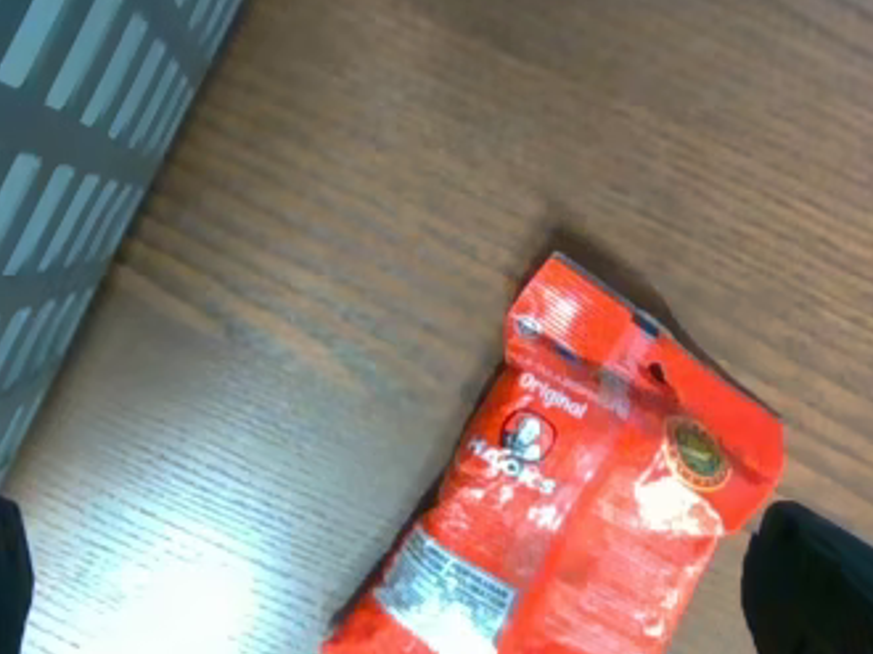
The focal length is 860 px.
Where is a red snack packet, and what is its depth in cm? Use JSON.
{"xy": [615, 467], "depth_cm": 28.9}
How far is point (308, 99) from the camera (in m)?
0.329
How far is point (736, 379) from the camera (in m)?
0.324
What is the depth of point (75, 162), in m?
0.191
